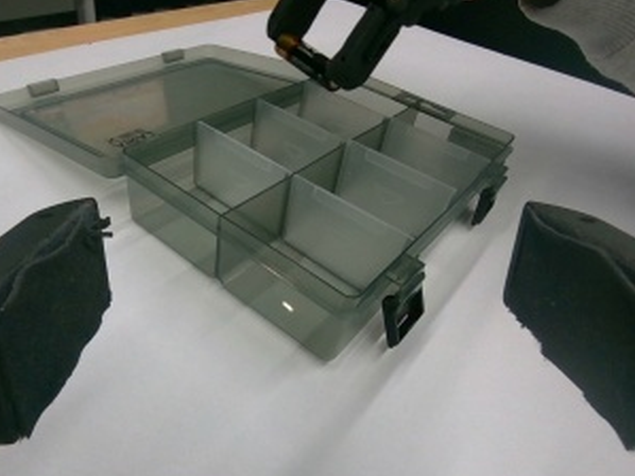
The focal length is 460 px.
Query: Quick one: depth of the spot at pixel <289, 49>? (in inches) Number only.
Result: 10.2
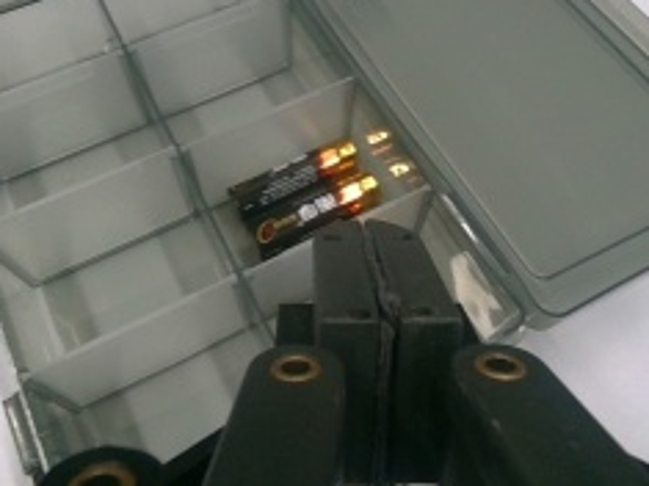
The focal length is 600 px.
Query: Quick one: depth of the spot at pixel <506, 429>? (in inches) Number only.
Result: 2.4
